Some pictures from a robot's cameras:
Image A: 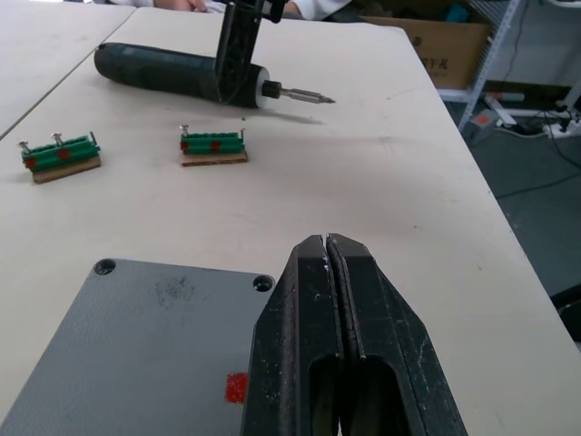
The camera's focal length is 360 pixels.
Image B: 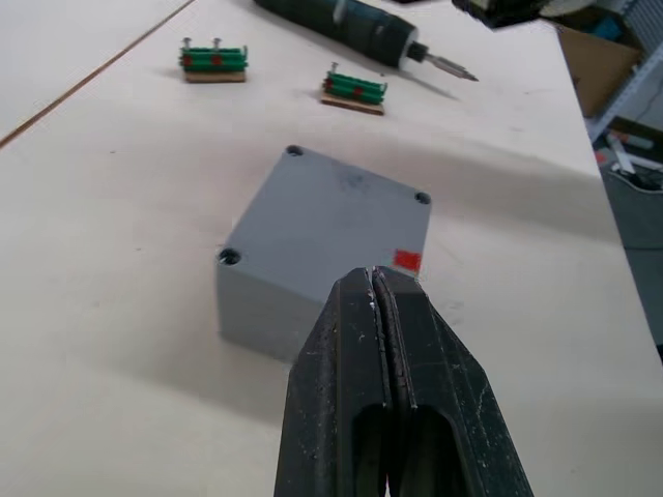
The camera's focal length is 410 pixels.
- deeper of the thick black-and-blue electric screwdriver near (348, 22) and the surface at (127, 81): The thick black-and-blue electric screwdriver near (348, 22).
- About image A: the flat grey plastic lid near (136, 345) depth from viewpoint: 11 centimeters.
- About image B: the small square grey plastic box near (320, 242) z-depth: 15 centimeters.
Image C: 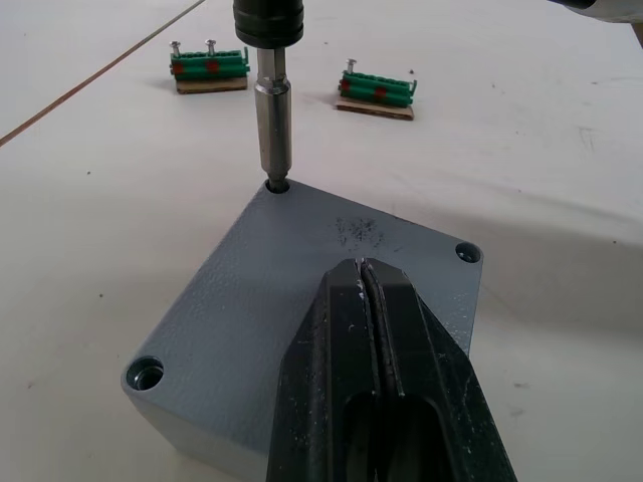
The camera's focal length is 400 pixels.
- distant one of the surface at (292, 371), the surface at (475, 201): The surface at (475, 201).
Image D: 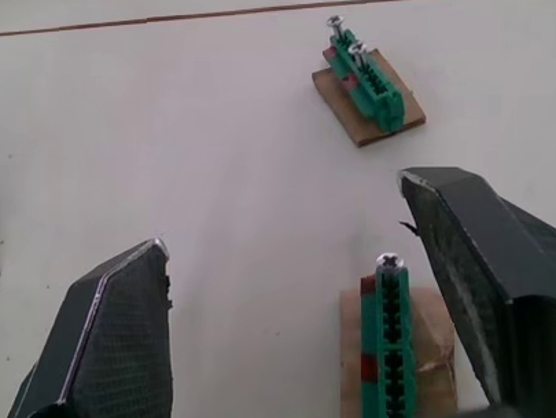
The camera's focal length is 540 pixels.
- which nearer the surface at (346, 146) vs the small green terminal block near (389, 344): The small green terminal block near (389, 344).
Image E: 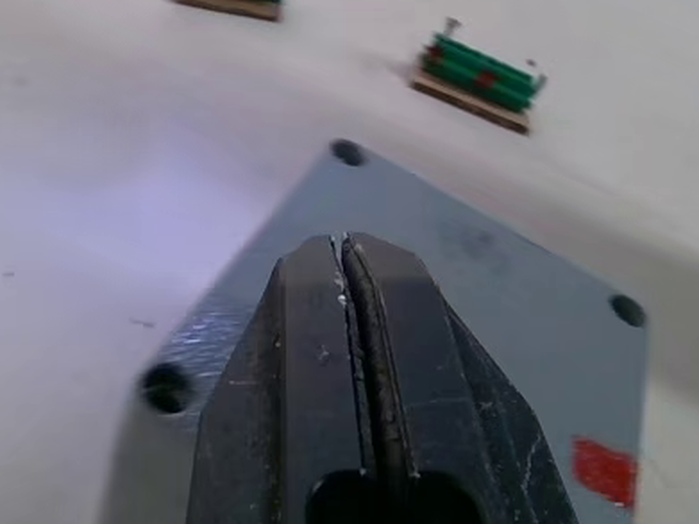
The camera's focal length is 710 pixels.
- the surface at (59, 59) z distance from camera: 21 centimeters.
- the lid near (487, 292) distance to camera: 14 centimeters.
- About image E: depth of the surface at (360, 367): 7 centimeters.
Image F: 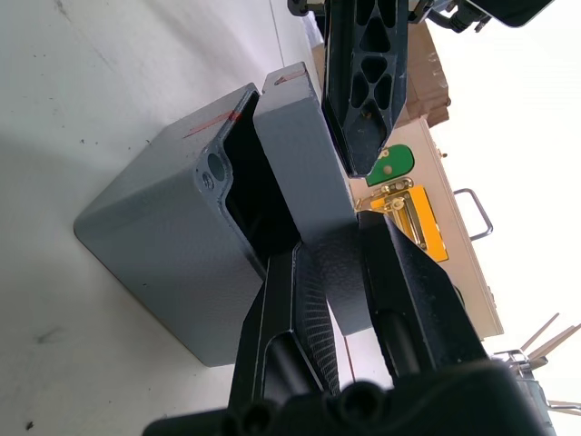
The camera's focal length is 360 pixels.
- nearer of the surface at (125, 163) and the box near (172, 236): The box near (172, 236).
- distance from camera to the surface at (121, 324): 10 centimeters.
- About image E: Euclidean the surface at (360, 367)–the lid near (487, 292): 7 centimeters.
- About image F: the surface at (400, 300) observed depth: 6 centimeters.
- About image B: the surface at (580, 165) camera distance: 35 centimeters.
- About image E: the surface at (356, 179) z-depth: 15 centimeters.
